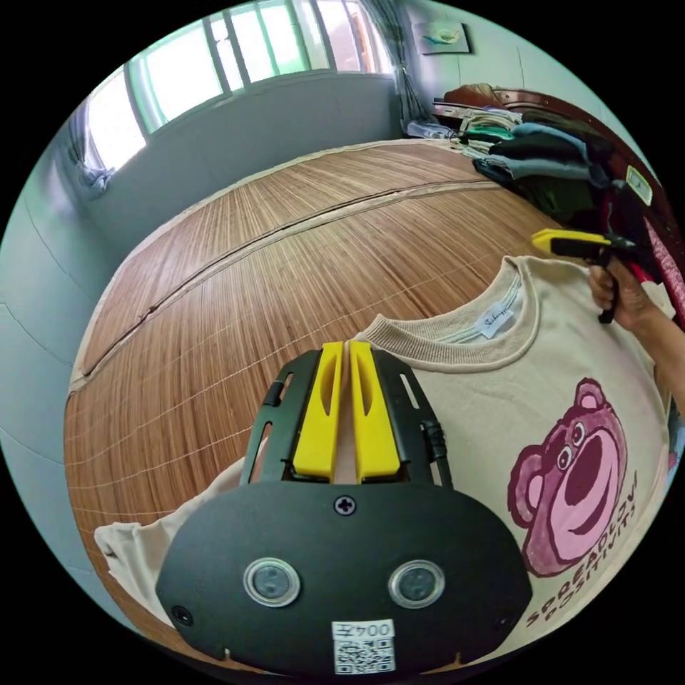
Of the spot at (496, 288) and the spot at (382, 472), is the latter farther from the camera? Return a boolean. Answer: false
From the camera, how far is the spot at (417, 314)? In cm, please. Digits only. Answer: 21.1
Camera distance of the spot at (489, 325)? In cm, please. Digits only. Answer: 18.5
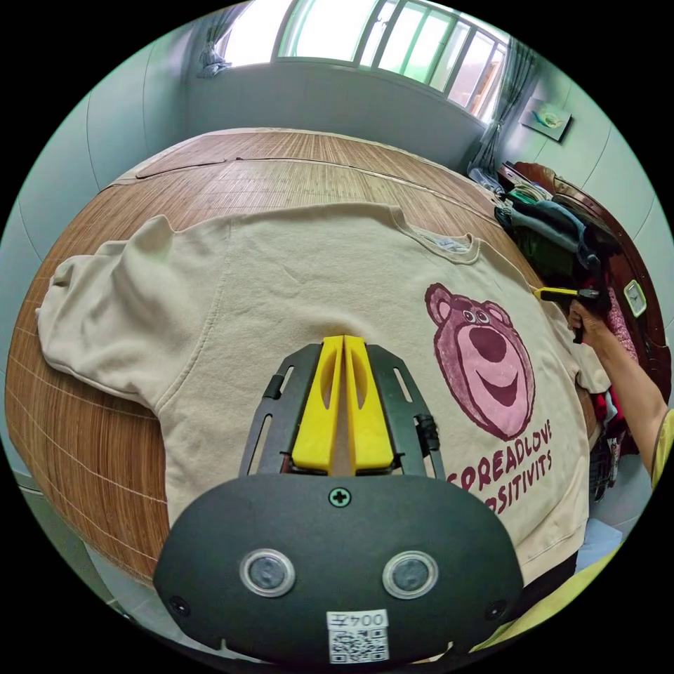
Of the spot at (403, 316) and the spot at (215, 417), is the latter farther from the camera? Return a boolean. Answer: false
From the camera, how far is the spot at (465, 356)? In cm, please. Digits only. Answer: 22.0
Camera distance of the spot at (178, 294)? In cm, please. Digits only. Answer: 17.3
